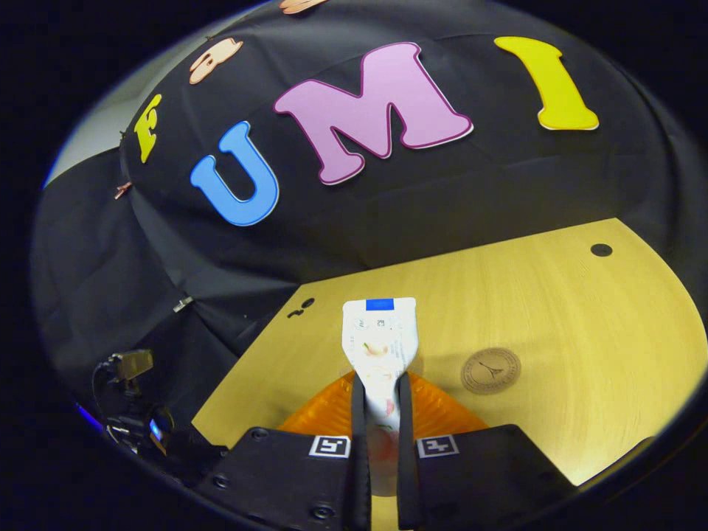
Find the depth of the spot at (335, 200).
0.573 meters
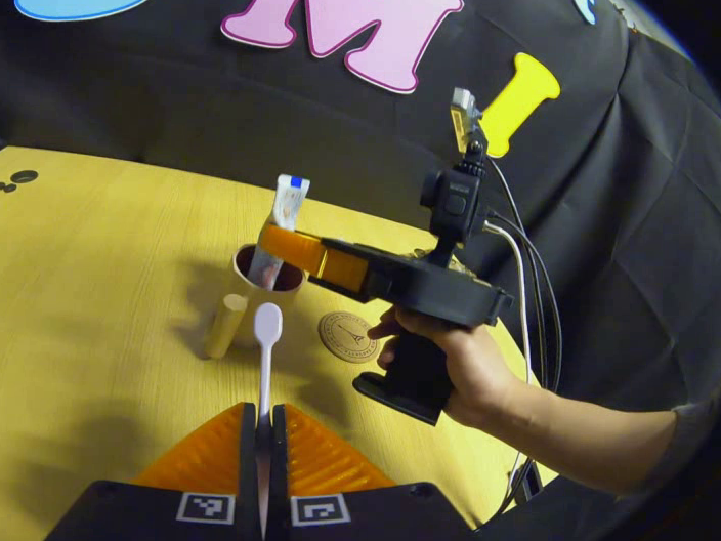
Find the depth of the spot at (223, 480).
0.072 meters
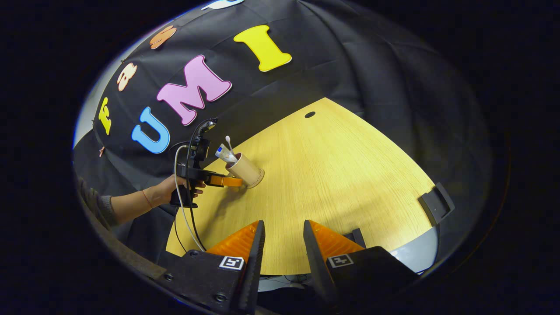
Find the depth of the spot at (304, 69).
0.523 meters
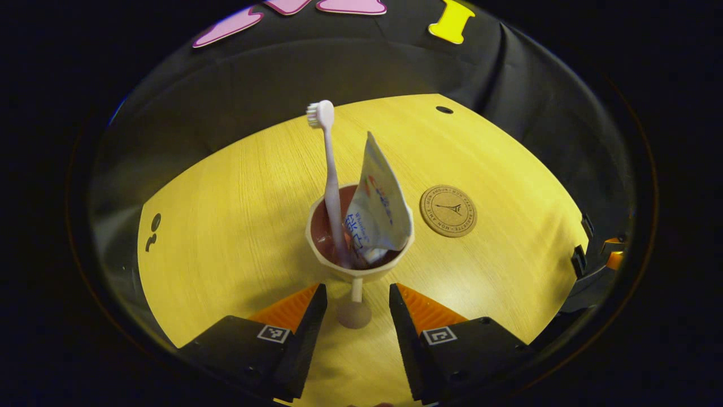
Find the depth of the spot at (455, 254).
0.209 meters
